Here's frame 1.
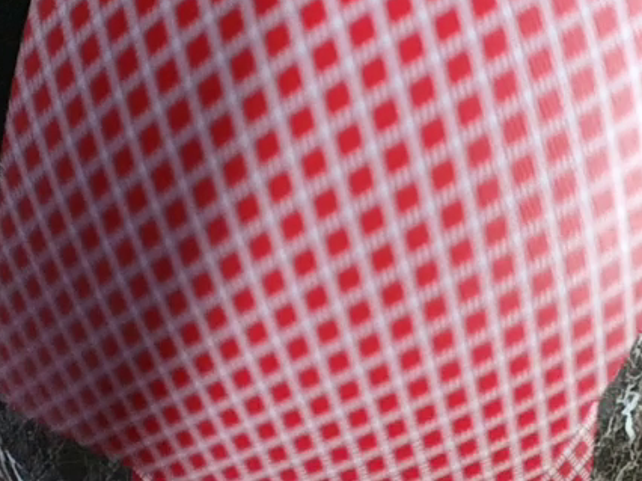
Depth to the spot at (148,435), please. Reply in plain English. Depth: 6.4 cm.
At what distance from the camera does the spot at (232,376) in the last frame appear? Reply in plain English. Around 6.2 cm.
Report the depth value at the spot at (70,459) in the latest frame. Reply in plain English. I'd estimate 25.4 cm.
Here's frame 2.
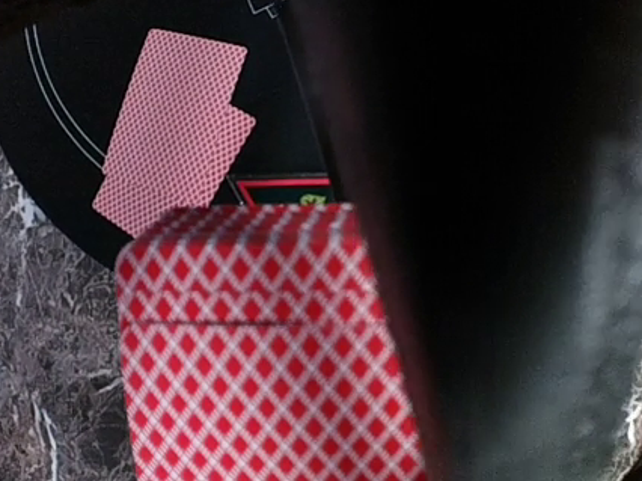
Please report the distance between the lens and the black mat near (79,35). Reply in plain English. 27.7 cm or so.
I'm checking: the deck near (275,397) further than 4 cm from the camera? yes
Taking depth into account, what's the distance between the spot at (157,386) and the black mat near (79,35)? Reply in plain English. I'd say 28.6 cm.
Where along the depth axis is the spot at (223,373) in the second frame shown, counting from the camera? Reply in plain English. I'd say 6.3 cm.
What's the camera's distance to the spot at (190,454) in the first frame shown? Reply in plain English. Somewhere near 6.4 cm.
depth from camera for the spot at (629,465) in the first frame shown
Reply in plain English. It's roughly 21.8 cm from the lens.
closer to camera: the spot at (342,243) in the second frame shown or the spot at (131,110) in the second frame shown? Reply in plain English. I'd say the spot at (342,243) in the second frame shown.
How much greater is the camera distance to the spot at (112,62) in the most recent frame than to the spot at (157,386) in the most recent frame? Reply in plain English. By about 21.0 cm.
